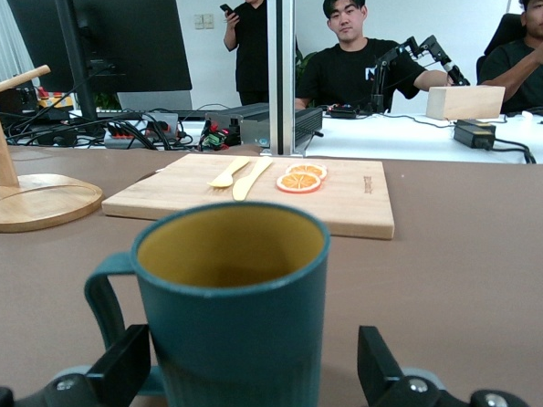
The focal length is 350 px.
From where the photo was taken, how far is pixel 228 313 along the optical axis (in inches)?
4.32

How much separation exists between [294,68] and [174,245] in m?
0.505

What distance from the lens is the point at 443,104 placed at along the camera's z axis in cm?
107.9

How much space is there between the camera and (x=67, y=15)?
0.924 meters

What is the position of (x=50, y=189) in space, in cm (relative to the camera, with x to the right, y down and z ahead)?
(-30.2, -1.9, 48.4)

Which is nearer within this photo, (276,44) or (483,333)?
(483,333)

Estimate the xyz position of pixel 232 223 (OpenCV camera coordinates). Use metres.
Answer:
(-0.019, 0.009, 0.169)

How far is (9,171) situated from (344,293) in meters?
0.493

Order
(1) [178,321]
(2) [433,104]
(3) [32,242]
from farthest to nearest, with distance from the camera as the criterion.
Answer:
(2) [433,104] > (3) [32,242] > (1) [178,321]

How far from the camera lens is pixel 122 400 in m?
0.124

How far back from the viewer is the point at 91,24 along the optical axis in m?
0.957

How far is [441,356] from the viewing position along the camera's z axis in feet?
0.677

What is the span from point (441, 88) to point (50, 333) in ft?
3.841

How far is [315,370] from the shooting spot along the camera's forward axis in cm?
14.5

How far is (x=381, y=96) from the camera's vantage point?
4.020 ft

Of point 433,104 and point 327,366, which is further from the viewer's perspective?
point 433,104

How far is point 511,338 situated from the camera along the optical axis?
218 millimetres

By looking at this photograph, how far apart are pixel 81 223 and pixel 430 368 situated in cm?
37.5

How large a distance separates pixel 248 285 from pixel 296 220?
4.3 centimetres

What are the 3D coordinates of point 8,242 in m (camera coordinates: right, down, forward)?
(-0.269, 0.040, 0.362)

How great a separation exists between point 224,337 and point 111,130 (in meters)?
0.798

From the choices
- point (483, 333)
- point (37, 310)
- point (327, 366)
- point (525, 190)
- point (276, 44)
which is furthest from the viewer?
point (276, 44)

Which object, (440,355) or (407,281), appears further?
(407,281)
